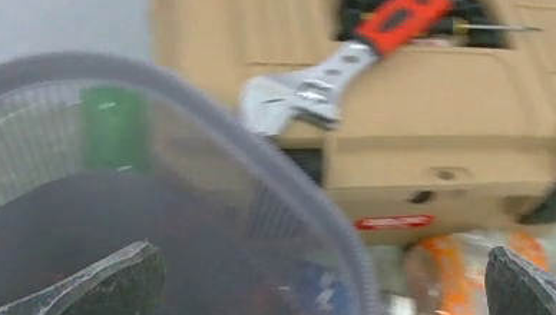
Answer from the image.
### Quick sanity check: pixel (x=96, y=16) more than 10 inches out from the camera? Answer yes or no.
Yes.

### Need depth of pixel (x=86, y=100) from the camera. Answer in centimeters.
37.3 centimeters.

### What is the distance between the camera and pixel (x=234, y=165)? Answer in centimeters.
35.0 centimeters.

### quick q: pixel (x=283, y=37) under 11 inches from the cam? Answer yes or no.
No.

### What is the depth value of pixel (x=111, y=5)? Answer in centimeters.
61.4 centimeters.

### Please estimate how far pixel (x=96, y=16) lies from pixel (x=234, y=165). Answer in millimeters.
344 millimeters.

